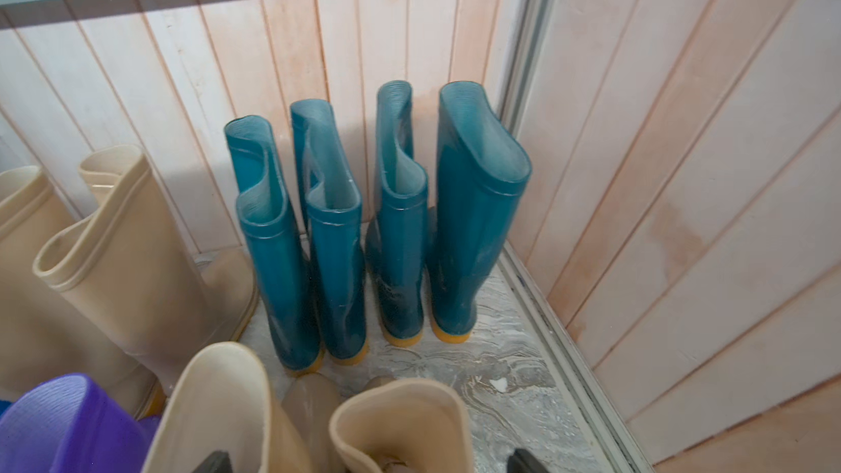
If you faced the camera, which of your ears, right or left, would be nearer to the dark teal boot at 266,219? right
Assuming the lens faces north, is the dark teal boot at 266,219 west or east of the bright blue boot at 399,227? west
